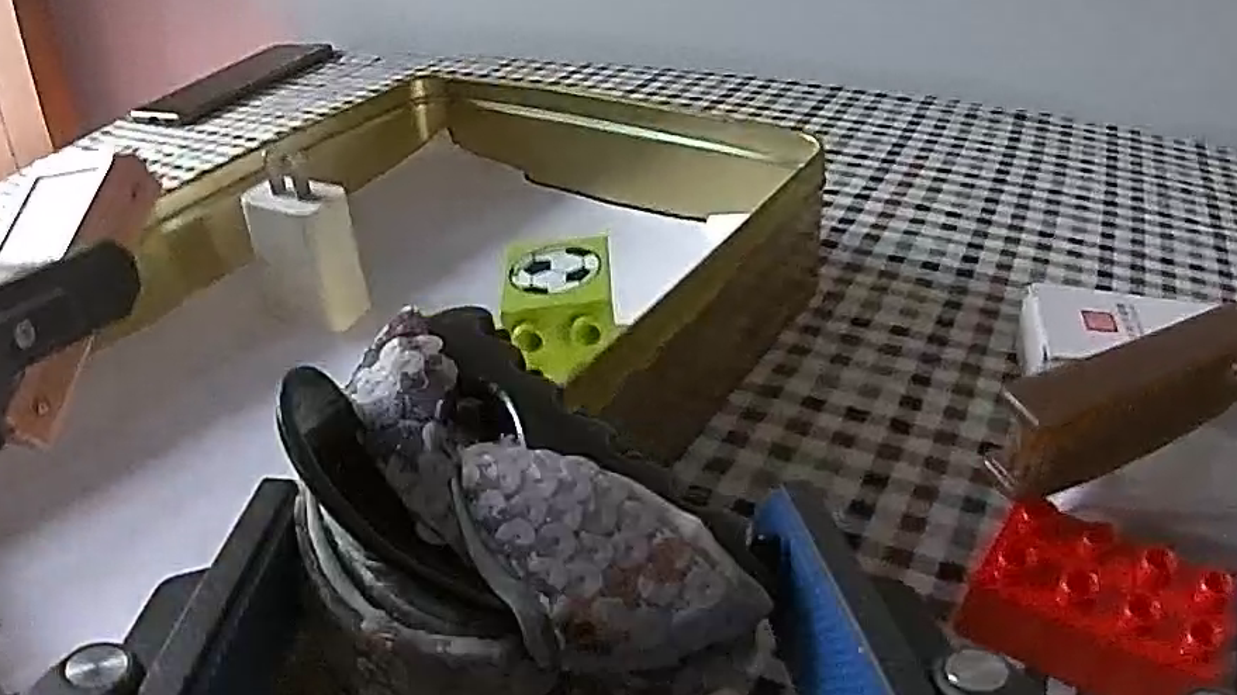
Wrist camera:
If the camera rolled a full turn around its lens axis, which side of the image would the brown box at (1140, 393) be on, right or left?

right

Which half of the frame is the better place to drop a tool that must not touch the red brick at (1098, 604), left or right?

left

